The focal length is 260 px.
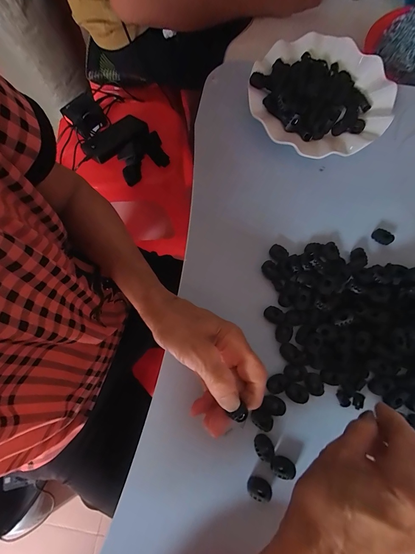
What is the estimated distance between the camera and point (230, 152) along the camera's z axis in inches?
14.74

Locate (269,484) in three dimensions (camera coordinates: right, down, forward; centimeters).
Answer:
(5.8, 19.2, 23.8)

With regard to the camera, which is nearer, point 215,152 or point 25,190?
point 25,190

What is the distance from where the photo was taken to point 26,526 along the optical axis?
0.580 meters

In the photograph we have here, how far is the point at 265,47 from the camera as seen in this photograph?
477mm

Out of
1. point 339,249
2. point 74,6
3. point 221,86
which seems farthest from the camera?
point 74,6

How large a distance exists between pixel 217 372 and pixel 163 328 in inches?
2.27

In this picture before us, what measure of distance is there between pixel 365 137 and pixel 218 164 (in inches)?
7.66

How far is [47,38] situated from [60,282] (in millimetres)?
1025

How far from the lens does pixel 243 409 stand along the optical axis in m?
0.209

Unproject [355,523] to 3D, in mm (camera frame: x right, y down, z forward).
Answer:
(89, 148, 154)

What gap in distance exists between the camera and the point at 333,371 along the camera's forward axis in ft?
0.853

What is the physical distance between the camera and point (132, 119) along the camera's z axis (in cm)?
63.0

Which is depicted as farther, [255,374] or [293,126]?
[293,126]

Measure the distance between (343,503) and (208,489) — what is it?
0.429 ft

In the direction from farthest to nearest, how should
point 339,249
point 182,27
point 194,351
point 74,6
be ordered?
point 74,6
point 182,27
point 339,249
point 194,351

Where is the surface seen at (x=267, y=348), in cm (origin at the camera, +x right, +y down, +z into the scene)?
(6.4, 7.7, 27.6)

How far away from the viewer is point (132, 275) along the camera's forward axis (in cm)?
27.0

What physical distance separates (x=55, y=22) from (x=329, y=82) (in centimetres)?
99.3

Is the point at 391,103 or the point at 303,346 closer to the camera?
the point at 303,346

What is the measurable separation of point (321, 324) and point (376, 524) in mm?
148

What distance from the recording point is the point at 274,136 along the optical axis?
31.7cm

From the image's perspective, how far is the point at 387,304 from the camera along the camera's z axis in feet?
0.870
